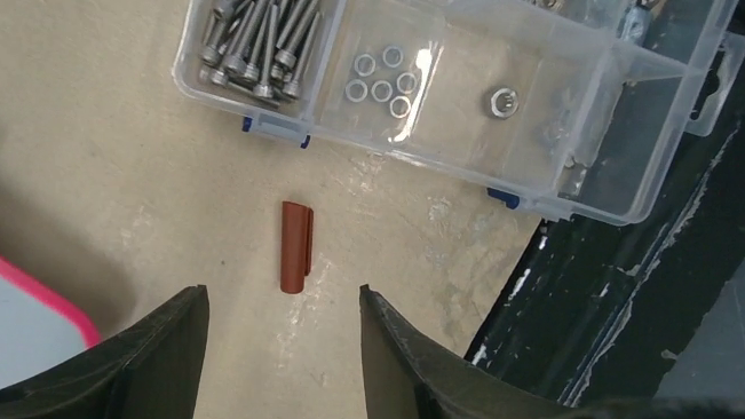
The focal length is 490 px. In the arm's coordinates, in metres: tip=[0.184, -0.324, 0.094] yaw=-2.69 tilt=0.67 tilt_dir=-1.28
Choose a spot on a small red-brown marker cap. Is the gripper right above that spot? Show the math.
Small red-brown marker cap: pixel (296, 244)
Where the gripper would land: (266, 242)
Gap right in the picture ≈ 0.013 m
Gap up in the picture ≈ 0.001 m
Picture right, in the arm's axes = (cos(yaw), sin(yaw)) = (cos(-2.69), sin(-2.69)) = (-0.900, -0.436)
Picture up, in the arm's axes = (-sin(yaw), cos(yaw)) = (0.436, -0.900)
Move = gap right · picture right + gap up · picture up = 0.013 · (-0.900, -0.436) + 0.001 · (0.436, -0.900) = (-0.011, -0.007) m
Goal = tip + move = (0.184, -0.324) + (-0.011, -0.007) = (0.173, -0.331) m
Length of the move = √((-0.011)² + (-0.007)²) = 0.013 m
Lined up (within 0.02 m)? 0.013 < 0.02, so yes
